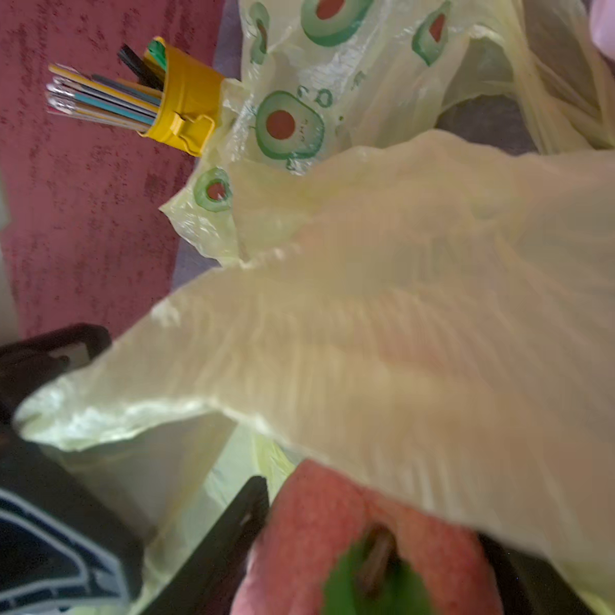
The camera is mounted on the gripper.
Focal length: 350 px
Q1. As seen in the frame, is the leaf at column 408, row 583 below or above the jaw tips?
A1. below

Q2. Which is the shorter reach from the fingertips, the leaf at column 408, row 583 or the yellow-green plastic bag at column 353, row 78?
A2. leaf

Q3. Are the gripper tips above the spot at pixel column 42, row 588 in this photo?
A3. yes

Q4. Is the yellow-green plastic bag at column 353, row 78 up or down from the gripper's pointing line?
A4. up

